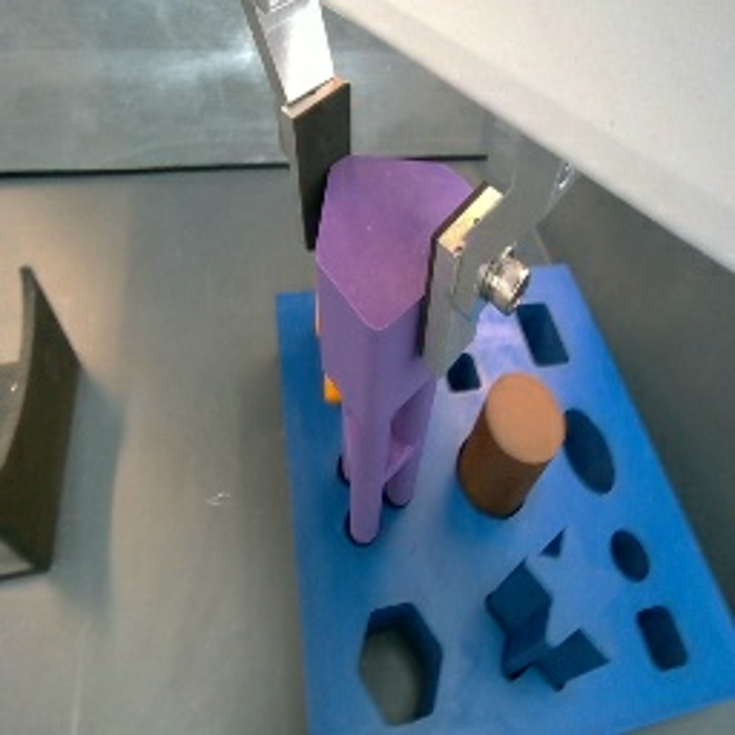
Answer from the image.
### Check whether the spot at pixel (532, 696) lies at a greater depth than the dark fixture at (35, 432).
No

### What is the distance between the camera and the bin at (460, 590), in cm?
Maybe 23.7 centimetres.

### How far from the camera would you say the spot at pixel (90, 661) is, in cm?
It's roughly 25.0 centimetres from the lens.

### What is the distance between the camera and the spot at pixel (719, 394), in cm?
29.3 centimetres, roughly.

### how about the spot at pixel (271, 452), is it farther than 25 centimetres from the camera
Yes

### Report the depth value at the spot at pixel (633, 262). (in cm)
The spot at pixel (633, 262) sits about 35.2 centimetres away.

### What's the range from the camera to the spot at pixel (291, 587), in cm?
Around 27.8 centimetres.

